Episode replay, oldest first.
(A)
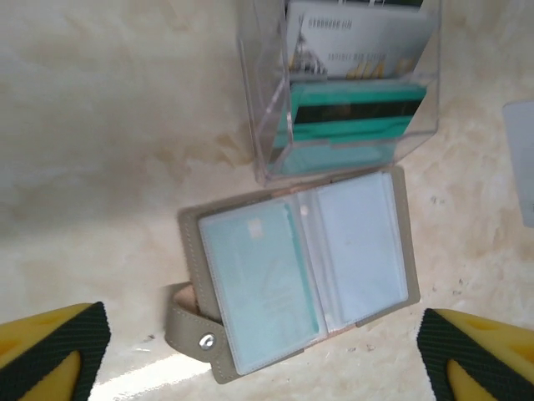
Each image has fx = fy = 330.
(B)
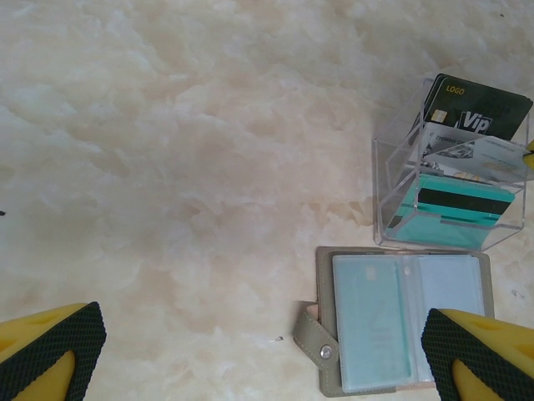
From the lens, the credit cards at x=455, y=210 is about 25.3 centimetres away.
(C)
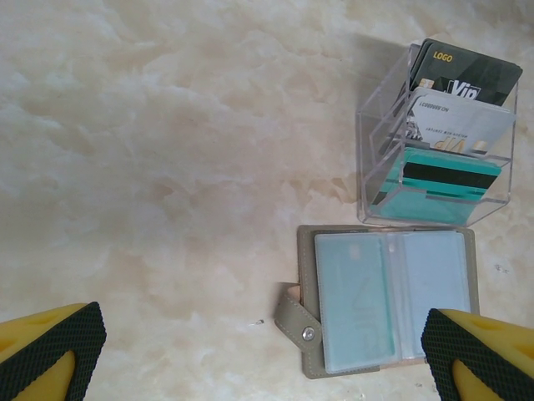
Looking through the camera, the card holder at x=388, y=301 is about 24.3 centimetres away.
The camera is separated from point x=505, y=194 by 31.1 centimetres.
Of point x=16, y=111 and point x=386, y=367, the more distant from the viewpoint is point x=386, y=367.
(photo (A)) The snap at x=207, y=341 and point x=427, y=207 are 19.0 centimetres apart.
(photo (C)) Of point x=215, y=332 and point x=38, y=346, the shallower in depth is point x=38, y=346.
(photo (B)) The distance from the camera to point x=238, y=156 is 25.5 centimetres.
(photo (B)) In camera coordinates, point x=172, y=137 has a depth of 24.4 centimetres.
